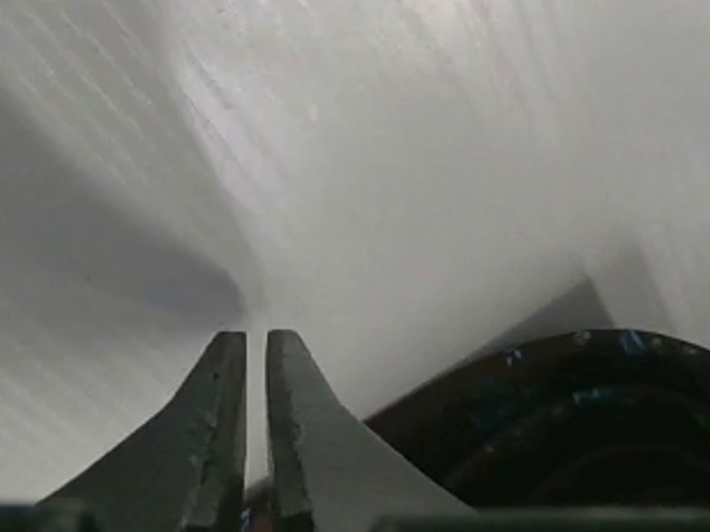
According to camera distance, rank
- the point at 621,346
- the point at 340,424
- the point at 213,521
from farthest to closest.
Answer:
the point at 621,346 → the point at 340,424 → the point at 213,521

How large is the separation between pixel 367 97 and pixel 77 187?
4.6cm

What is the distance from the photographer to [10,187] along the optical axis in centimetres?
12.5

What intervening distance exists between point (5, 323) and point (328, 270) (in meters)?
0.05

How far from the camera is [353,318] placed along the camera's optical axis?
0.540 ft

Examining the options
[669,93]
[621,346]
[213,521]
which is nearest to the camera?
[213,521]

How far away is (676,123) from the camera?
0.17 metres

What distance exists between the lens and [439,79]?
14.2 centimetres

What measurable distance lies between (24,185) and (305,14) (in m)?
0.05

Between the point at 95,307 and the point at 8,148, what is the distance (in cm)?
3.2

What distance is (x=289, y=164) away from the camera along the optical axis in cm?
14.1

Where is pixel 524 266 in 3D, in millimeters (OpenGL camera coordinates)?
(31, 0, -173)

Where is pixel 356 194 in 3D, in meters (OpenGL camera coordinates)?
(0.000, 0.012, -0.149)

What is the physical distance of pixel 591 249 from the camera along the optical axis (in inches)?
6.98

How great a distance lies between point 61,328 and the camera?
14.2 cm

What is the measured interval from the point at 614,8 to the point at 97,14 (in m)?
0.08

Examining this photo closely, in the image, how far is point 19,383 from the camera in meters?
0.14

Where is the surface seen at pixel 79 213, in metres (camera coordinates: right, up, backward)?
(-0.042, 0.008, -0.131)

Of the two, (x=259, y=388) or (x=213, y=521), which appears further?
(x=259, y=388)

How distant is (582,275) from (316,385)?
0.267ft

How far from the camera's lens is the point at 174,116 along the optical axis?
5.04 inches

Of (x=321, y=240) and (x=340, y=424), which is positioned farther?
(x=321, y=240)
